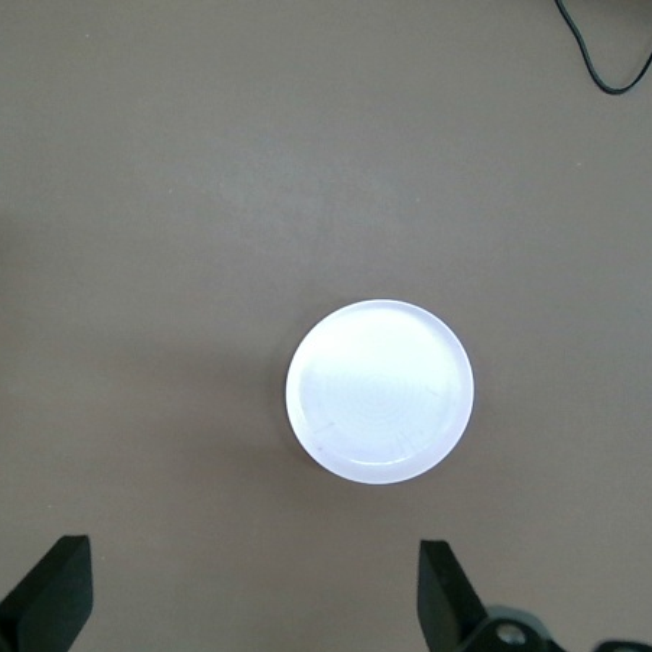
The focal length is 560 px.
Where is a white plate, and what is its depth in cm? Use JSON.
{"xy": [382, 375], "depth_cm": 55.9}
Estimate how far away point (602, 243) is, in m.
0.547
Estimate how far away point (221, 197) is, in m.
0.542
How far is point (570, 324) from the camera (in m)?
0.558
